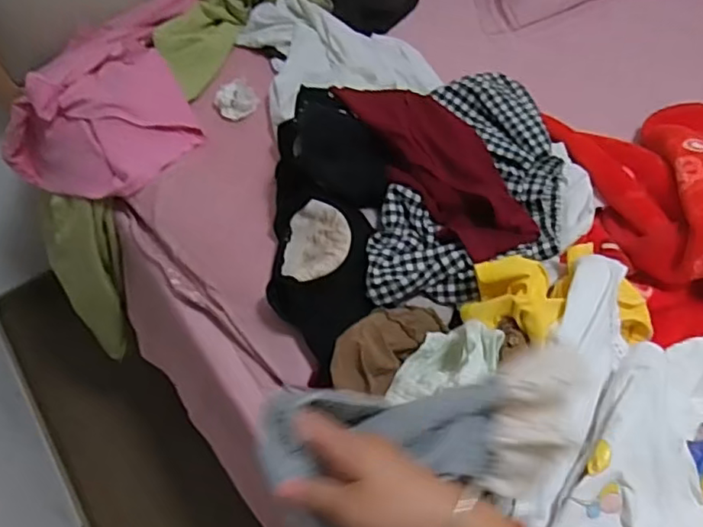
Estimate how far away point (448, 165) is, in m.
0.77
